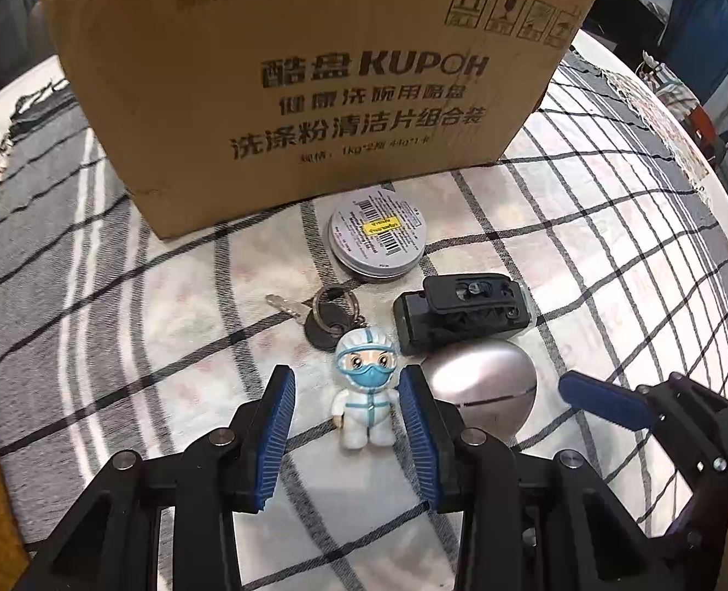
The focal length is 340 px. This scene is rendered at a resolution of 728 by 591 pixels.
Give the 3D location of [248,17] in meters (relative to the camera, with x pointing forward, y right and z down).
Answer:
(0.071, -0.034, -0.085)

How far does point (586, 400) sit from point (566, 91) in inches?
15.20

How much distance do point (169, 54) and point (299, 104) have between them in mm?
56

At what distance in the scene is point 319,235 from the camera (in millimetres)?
177

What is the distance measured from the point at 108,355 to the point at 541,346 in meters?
0.24

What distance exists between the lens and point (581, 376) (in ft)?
0.46

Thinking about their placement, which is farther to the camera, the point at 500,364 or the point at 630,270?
the point at 630,270

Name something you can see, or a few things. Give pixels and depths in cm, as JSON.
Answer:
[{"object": "brown cardboard box", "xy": [296, 82], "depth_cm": 10.4}, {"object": "black-headed key", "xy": [321, 320], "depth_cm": 15.5}, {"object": "round labelled tin", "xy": [377, 234], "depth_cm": 16.1}]

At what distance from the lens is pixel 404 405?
0.371 ft

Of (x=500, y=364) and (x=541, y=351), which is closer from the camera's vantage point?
(x=500, y=364)

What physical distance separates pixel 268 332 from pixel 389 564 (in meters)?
0.13

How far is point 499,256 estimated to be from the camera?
7.52 inches

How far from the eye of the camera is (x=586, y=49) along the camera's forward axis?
1.476 ft

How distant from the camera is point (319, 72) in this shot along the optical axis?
0.339 feet

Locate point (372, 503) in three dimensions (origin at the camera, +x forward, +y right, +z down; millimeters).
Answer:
(132, 5, 94)

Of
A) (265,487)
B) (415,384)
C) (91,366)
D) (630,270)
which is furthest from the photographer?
(630,270)

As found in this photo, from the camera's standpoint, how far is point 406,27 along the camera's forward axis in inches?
3.70

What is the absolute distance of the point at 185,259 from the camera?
0.16 meters
